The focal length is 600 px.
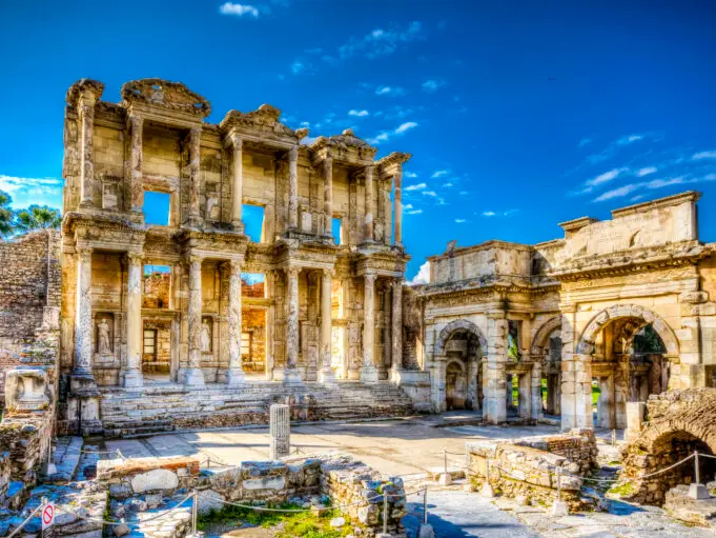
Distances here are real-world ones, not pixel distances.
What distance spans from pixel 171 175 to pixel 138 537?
763 inches

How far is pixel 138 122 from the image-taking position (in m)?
22.4

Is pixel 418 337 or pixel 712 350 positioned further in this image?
pixel 418 337

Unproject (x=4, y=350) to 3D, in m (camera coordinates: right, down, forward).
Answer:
(-11.10, 2.54, 18.70)

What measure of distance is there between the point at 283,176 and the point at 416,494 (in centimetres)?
1809

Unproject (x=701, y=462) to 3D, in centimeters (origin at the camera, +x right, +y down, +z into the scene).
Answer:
(721, 406, 1258)

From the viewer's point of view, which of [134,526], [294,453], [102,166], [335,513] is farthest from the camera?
[102,166]

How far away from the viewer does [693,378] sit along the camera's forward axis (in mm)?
14881

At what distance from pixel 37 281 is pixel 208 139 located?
946 centimetres

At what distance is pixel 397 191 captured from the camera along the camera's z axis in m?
28.7

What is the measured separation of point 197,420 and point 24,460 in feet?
32.4

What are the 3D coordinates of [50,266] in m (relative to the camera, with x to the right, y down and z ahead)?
(-12.48, -0.09, 24.19)

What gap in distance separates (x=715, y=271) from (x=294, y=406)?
13968 mm

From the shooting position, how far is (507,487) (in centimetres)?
1118

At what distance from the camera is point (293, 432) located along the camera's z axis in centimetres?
1933

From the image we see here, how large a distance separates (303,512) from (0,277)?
70.0 ft

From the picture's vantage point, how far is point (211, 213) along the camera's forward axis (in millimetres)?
24478

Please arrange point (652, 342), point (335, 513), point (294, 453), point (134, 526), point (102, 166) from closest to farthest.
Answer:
1. point (134, 526)
2. point (335, 513)
3. point (294, 453)
4. point (102, 166)
5. point (652, 342)

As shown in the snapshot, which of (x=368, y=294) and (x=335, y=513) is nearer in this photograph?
(x=335, y=513)

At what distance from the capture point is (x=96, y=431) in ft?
58.8

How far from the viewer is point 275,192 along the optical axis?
1043 inches

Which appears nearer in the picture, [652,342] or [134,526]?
[134,526]

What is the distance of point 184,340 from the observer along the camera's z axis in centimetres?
2307
